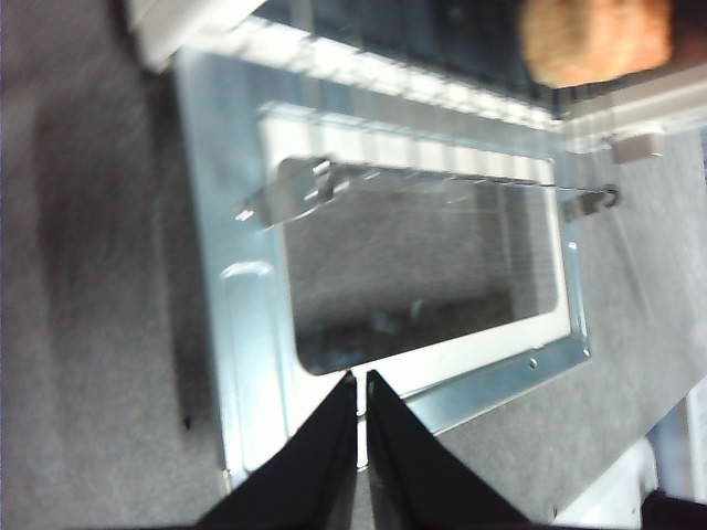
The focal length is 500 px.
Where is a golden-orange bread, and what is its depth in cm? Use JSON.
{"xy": [576, 41], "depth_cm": 23.2}
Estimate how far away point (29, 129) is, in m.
0.17
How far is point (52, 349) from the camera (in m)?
0.17
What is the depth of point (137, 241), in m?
0.19
